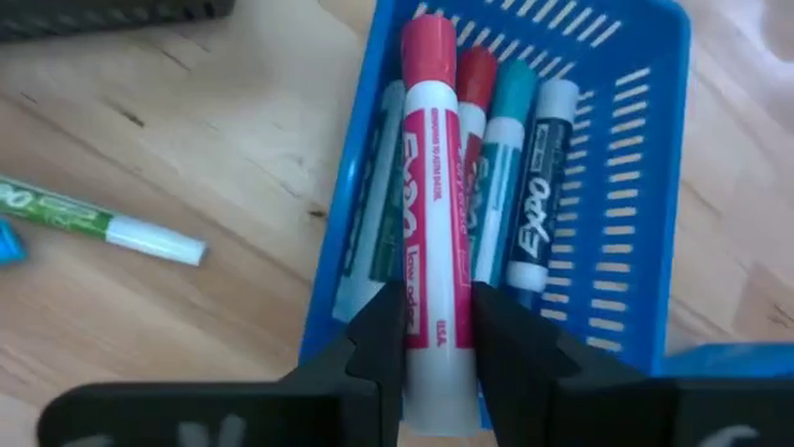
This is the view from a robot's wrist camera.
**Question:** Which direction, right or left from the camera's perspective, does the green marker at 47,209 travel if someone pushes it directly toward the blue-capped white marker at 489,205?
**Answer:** Right

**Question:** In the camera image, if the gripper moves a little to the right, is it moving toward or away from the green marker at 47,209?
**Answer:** Away from

